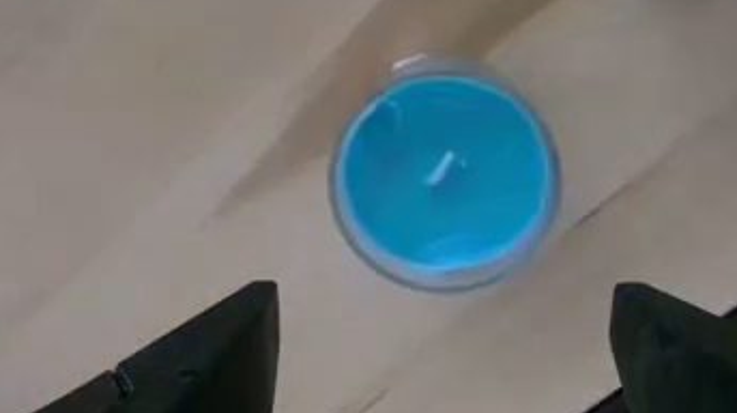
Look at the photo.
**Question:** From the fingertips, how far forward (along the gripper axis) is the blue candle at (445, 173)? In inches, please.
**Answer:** roughly 2.2 in

